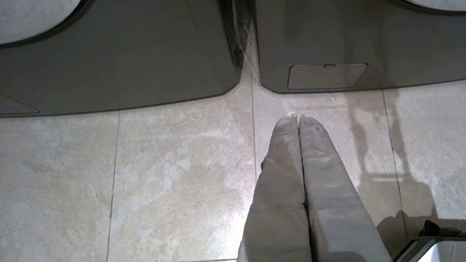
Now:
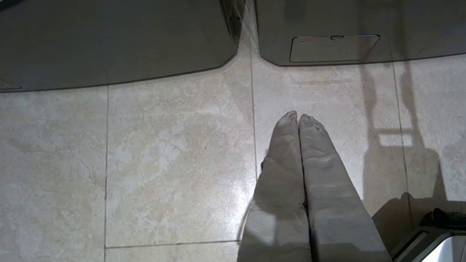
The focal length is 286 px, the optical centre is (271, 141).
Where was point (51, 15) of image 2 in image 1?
[81, 45]
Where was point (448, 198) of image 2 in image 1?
[442, 216]
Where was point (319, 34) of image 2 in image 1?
[313, 63]
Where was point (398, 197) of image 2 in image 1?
[393, 215]
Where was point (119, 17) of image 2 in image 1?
[138, 46]
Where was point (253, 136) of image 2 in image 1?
[254, 157]
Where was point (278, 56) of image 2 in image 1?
[277, 83]
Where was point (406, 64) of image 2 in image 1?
[394, 91]
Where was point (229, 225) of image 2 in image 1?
[230, 244]
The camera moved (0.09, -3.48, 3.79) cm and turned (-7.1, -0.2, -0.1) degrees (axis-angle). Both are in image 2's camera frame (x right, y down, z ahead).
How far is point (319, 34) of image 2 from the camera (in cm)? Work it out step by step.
Same point in image 1: (313, 63)
Lens distortion: small
Corrected for the turn = (313, 63) rotated by (7.1, 0.2, 0.1) degrees = (316, 23)
Shift in y = 23 − 34 = -11 px
Pixels from centre = 23 − 141 = -118 px
Depth = (focal length × move down − pixels from centre × move ahead) / shift = (286 × (-3.48) − (-118) × 3.79) / (-11) = (-995.28 − (-447.22)) / (-11) = -548.06 / (-11) = 49.8 cm
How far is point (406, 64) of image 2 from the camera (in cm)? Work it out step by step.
Same point in image 1: (394, 91)
Lens distortion: small
Corrected for the turn = (394, 91) rotated by (7.1, 0.2, 0.1) degrees = (399, 54)
Shift in y = 54 − 64 = -10 px
Pixels from centre = 54 − 141 = -87 px
Depth = (focal length × move down − pixels from centre × move ahead) / shift = (286 × (-3.48) − (-87) × 3.79) / (-10) = (-995.28 − (-329.73)) / (-10) = -665.55 / (-10) = 66.6 cm
